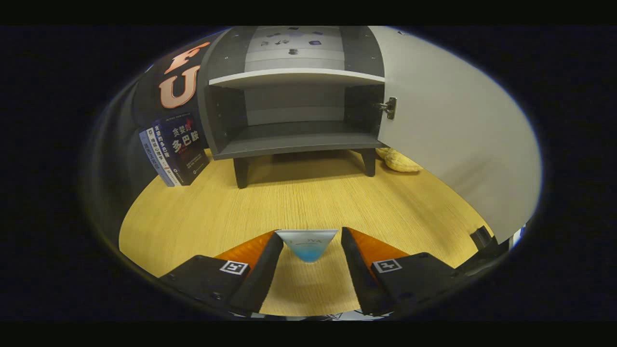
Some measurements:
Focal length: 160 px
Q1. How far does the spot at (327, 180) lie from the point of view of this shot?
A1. 0.380 metres.

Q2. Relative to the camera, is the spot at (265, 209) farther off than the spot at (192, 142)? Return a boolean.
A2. False

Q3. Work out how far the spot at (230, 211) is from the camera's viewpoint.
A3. 0.289 metres.

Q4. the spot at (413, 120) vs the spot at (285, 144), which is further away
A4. The spot at (285, 144).

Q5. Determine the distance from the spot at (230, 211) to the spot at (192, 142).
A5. 0.332 metres.

